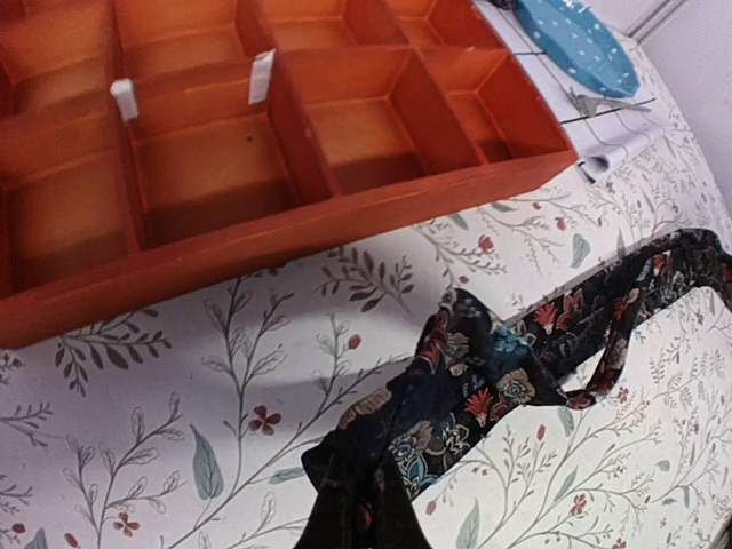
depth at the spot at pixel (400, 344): 197 millimeters.
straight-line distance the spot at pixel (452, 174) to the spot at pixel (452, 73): 107 millimeters.
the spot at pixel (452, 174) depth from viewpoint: 177 millimeters.
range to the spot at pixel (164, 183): 180 millimeters.
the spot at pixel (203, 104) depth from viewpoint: 178 millimeters.
